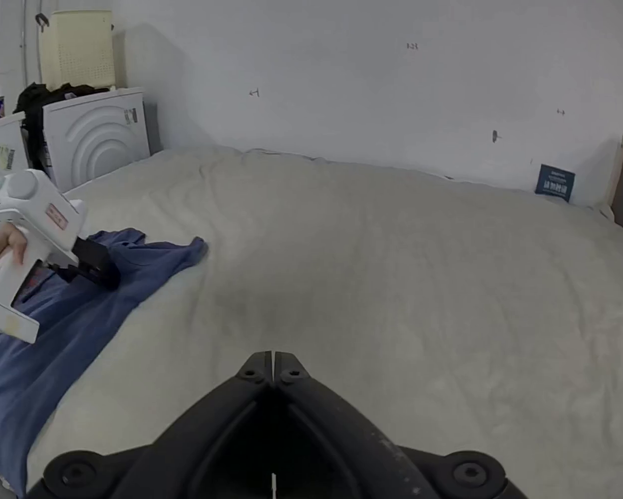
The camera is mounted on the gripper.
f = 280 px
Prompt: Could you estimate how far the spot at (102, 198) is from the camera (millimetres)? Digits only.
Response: 656

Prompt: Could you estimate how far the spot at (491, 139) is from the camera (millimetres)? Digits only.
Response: 869

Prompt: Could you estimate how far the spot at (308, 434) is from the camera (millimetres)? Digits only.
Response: 68

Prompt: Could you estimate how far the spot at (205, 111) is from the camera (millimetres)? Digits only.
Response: 1185

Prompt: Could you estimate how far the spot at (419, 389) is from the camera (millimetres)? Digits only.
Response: 268

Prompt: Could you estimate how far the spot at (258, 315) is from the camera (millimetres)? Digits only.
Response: 349

